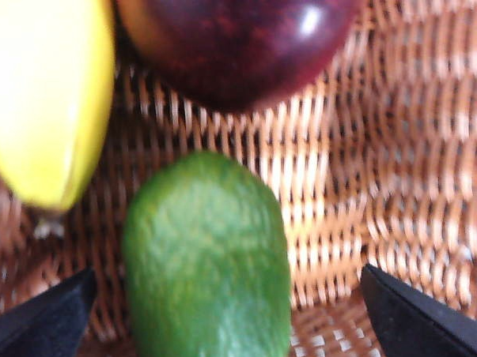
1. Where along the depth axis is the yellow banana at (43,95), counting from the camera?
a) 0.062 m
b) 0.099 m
b) 0.099 m
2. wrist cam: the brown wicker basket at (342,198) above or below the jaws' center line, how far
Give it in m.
up by 0.011 m
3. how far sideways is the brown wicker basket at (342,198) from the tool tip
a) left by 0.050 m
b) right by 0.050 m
b) right by 0.050 m
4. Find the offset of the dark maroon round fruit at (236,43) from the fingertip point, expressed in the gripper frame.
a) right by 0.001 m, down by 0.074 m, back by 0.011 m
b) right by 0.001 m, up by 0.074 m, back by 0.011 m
b) right by 0.001 m, up by 0.074 m, back by 0.011 m
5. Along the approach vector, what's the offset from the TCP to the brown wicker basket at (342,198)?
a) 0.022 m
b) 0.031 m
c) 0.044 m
c) 0.044 m
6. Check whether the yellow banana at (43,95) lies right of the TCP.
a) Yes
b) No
b) No
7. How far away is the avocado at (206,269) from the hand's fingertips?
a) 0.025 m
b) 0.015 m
a) 0.025 m
